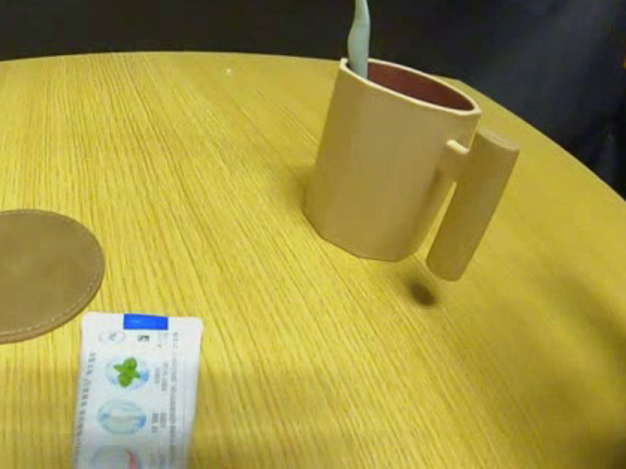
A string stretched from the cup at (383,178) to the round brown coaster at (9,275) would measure 18 centimetres.
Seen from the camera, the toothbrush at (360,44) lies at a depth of 22 centimetres.
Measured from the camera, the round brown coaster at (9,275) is 19 centimetres away.
